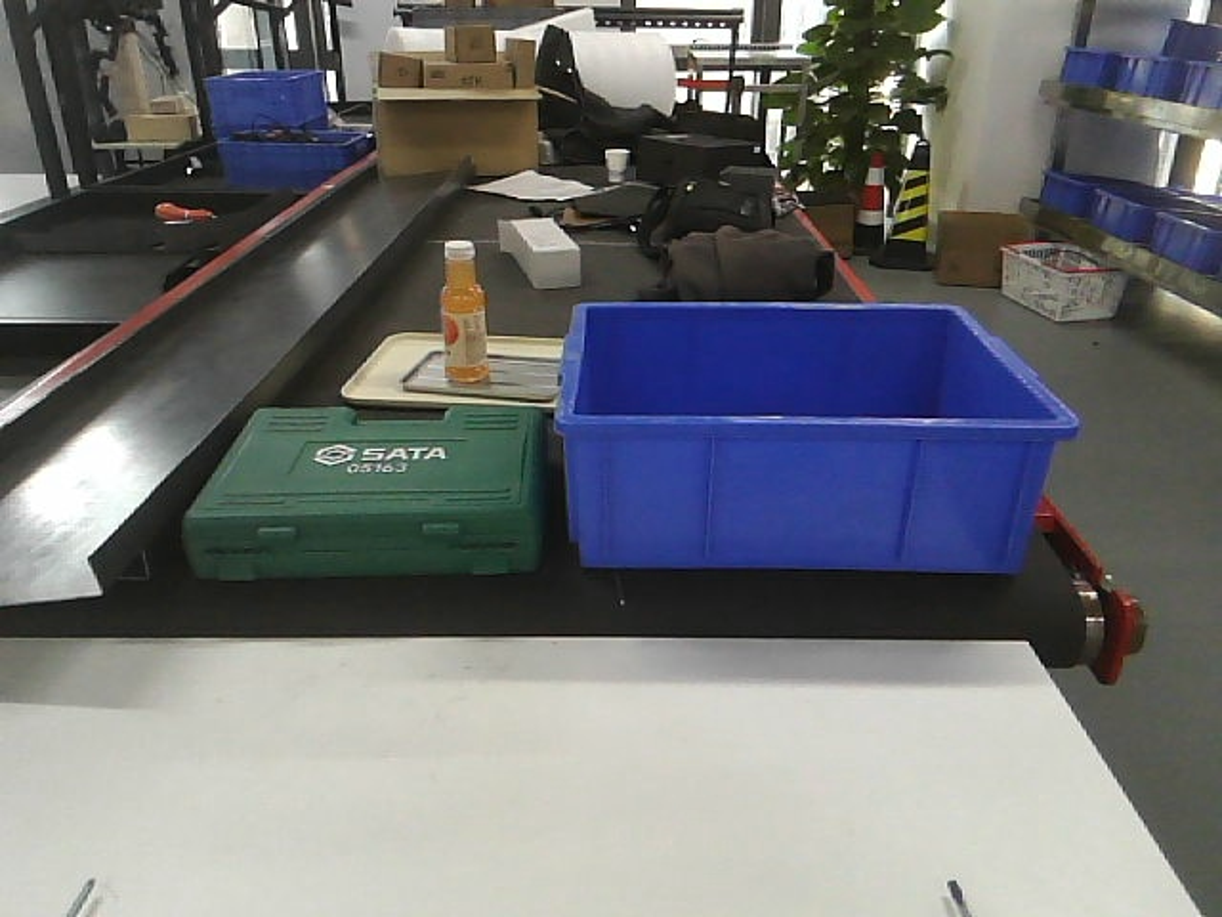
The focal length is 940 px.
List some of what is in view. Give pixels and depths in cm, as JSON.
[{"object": "grey metal tray", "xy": [510, 379], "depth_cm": 137.5}, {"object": "white rectangular box", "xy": [550, 260], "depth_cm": 176.5}, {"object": "blue crate on conveyor", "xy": [273, 159], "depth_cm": 306.0}, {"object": "black bag", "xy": [741, 197], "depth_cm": 213.6}, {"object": "orange handled tool", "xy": [174, 214], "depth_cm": 278.2}, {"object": "dark brown cloth bundle", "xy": [720, 264], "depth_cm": 157.2}]
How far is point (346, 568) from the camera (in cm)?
92.9
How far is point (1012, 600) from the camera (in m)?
0.935
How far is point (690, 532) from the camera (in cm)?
92.0
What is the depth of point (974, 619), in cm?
92.7
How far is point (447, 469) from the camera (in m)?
0.990
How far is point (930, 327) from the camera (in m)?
1.165
